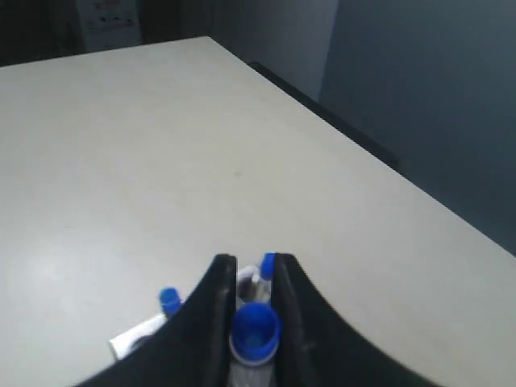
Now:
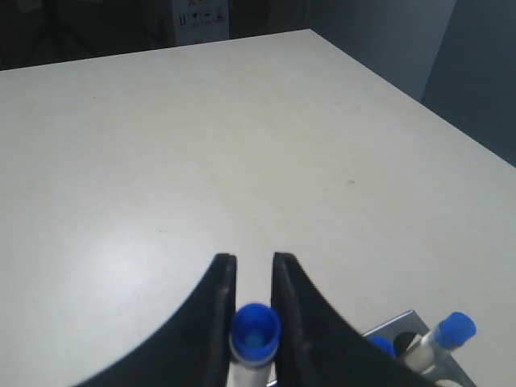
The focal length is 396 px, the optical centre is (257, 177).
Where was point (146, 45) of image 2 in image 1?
[55, 50]
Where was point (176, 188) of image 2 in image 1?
[77, 191]
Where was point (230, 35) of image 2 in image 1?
[143, 38]
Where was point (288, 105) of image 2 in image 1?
[185, 109]
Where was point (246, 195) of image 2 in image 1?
[143, 192]
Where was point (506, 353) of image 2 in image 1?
[346, 296]
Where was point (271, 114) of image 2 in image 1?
[169, 118]
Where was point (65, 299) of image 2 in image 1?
out of view
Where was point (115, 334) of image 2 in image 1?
[21, 320]
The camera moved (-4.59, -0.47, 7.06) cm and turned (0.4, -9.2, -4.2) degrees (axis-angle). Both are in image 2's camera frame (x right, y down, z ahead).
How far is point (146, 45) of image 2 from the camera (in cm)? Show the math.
Same point in image 1: (55, 50)
Lens distortion: small
Without the rotation = (55, 50) rotated by (-0.4, 9.2, 4.2) degrees = (139, 50)
Disparity in x = 139 - 146 = -7 px, too small to triangulate
Depth by eye ≈ 163.4 cm
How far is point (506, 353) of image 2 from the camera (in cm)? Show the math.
Same point in image 1: (346, 296)
Lens distortion: small
Without the rotation = (346, 296) rotated by (-0.4, 9.2, 4.2) degrees = (406, 314)
Disparity in x = 406 - 506 = -100 px
Pixels from centre = 406 - 257 = 149 px
Depth = (focal length * move right - pixels from centre * move ahead) / disparity = (396 * (-4.59) - 149 * 7.06) / (-100) = (-1817.64 - 1051.94) / (-100) = -2869.58 / (-100) = 28.7 cm
